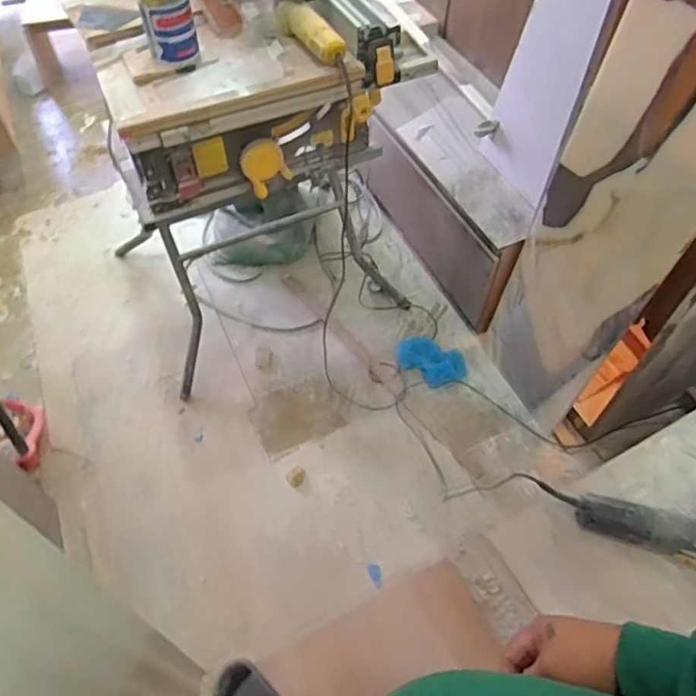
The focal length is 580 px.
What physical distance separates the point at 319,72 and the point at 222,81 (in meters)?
0.188

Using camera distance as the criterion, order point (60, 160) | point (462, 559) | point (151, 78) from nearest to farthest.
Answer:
1. point (151, 78)
2. point (462, 559)
3. point (60, 160)

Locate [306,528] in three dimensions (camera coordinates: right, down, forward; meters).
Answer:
(-0.105, 0.438, 1.428)

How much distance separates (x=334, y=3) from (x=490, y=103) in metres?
0.710

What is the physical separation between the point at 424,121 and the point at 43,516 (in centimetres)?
152.0

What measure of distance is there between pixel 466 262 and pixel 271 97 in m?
0.741

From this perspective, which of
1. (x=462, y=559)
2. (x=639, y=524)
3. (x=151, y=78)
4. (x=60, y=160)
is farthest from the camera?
(x=60, y=160)

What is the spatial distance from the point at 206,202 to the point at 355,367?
0.624 meters

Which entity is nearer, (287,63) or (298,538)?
(287,63)

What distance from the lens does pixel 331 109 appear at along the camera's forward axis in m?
1.364

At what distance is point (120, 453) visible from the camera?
5.057 ft

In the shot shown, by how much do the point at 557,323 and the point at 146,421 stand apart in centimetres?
110.2

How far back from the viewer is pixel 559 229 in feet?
4.207

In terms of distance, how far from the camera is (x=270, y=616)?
1324 mm

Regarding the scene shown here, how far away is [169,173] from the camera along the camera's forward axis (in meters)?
1.238

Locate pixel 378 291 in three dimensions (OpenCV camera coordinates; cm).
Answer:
(9.0, -17.9, 179.1)

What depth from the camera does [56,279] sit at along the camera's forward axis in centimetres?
187.9

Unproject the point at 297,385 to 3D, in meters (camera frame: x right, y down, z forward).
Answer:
(-0.151, 0.107, 1.681)

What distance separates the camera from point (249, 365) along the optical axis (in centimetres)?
169.4

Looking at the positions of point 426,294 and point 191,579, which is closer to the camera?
point 191,579

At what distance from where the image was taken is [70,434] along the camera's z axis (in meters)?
1.567

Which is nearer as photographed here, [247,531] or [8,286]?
[247,531]

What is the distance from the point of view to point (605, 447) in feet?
5.029
